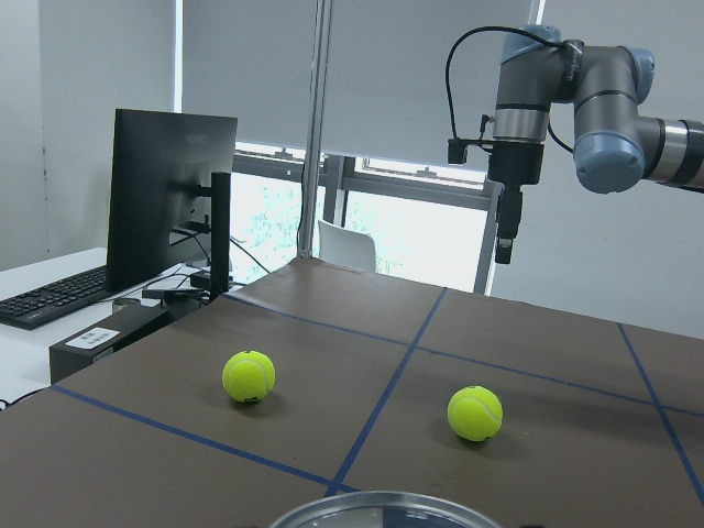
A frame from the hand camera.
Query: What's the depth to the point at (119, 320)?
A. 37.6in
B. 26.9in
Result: A.
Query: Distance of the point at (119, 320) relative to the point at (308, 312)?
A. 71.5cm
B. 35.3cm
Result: B.
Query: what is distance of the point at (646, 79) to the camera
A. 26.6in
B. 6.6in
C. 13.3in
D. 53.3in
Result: A.
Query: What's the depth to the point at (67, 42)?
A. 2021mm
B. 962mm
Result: A.
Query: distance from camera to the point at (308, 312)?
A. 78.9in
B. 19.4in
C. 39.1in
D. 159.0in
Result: C.
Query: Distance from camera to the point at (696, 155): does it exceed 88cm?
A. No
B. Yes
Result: A.
